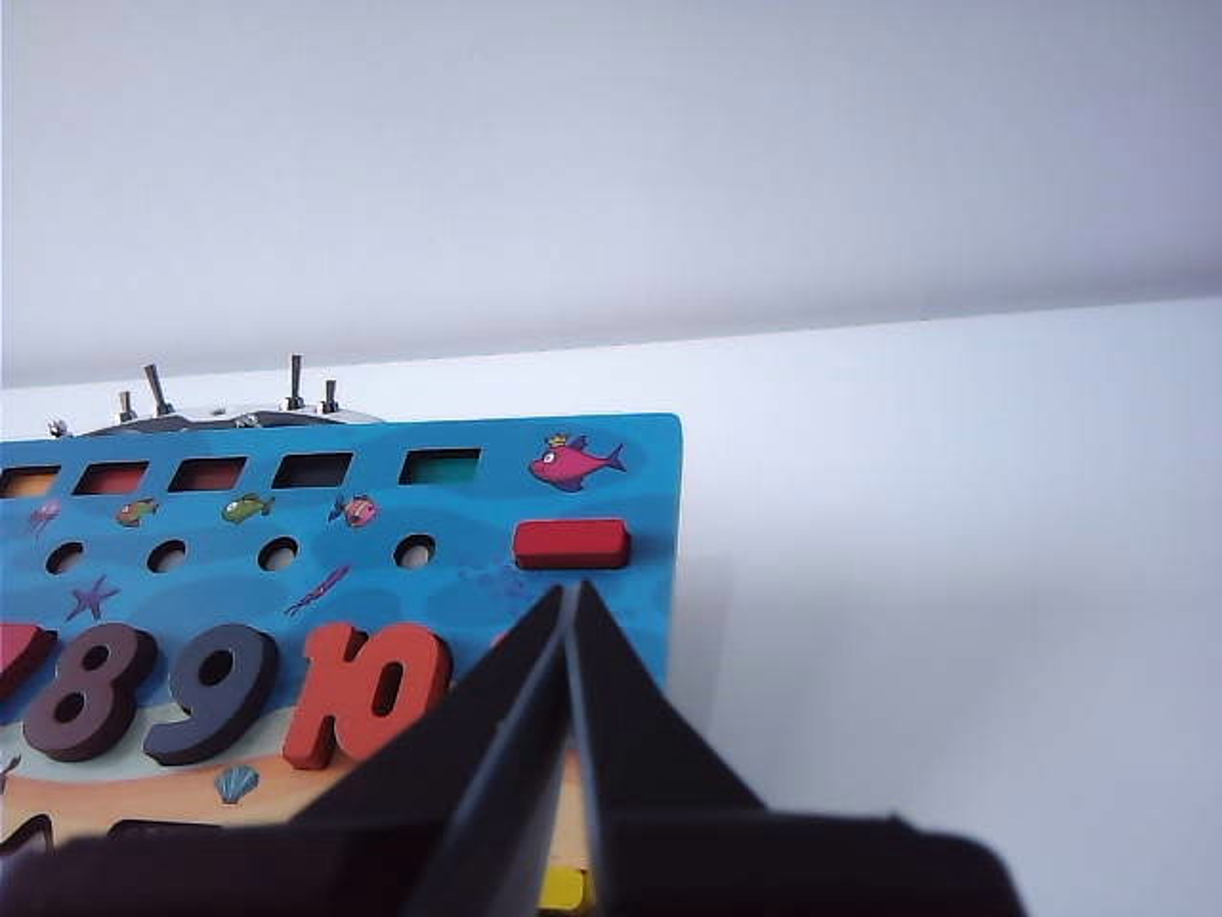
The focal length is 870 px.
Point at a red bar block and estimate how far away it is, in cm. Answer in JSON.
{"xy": [569, 545], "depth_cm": 24.3}
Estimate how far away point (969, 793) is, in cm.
23.5
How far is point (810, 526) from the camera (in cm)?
35.0
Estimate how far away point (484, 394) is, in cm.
51.9
